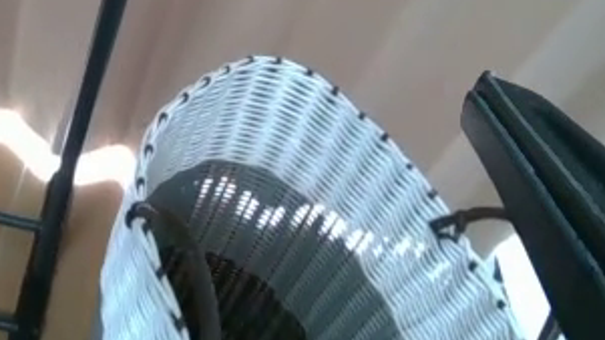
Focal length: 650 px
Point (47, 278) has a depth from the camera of 85.4 centimetres.
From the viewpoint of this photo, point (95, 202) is 95.6 centimetres away.
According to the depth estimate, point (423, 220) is 66.9 centimetres from the camera.
